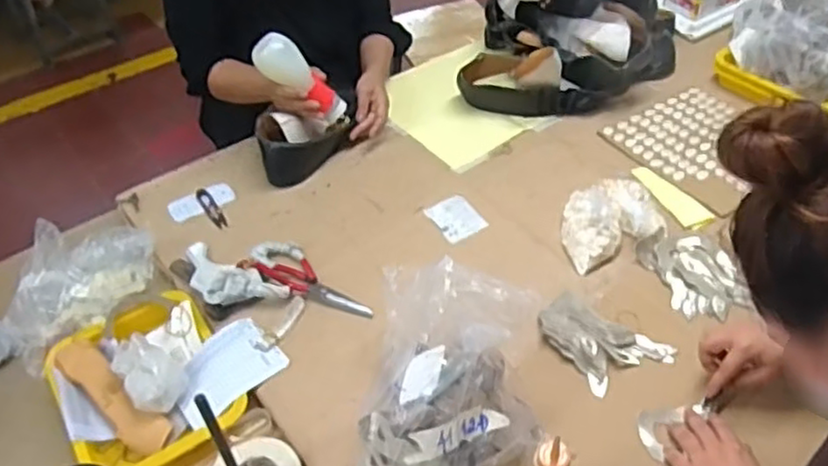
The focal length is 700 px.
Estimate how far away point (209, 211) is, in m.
1.110
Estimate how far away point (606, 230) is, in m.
1.061
